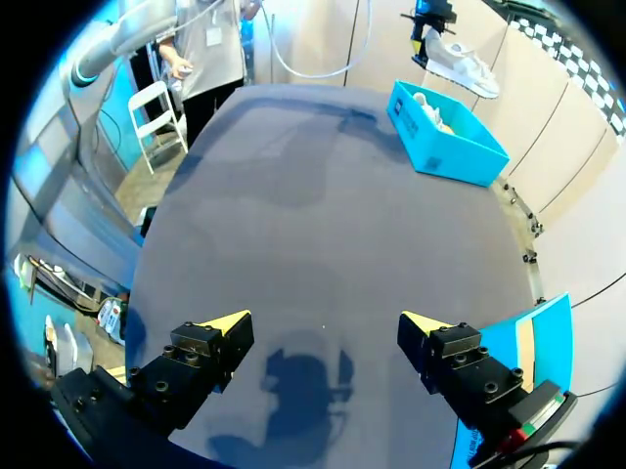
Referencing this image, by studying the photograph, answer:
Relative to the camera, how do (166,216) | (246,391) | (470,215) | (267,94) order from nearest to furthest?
(246,391)
(166,216)
(470,215)
(267,94)

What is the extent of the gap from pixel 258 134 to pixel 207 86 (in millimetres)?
699

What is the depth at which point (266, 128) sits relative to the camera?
0.526m

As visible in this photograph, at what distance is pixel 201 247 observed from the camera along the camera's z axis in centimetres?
33.6

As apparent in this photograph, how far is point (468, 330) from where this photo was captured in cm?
7.0

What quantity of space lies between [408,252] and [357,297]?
135 millimetres

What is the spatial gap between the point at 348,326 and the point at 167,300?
12.73 inches

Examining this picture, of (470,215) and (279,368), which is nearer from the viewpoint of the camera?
(279,368)

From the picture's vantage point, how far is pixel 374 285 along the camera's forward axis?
33.5 centimetres

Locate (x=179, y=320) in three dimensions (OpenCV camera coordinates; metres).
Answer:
(-0.253, 0.138, 0.267)

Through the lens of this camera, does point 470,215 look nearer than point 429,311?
No

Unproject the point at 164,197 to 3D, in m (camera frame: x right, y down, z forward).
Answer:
(-0.398, -0.104, 0.382)

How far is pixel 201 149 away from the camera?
468mm

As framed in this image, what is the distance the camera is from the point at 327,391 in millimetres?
247

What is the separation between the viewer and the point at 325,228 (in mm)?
379

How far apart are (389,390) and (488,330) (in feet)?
0.796

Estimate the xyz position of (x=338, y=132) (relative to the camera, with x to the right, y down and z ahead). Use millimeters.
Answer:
(34, -313, 539)

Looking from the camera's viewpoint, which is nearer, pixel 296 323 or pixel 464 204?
pixel 296 323

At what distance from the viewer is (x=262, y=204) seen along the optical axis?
0.392m

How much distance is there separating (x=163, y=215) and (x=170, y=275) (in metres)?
0.156

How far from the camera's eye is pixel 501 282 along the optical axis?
35.6 centimetres

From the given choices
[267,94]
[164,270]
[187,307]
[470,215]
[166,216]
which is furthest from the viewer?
[267,94]

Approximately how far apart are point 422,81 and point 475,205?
5.179 ft
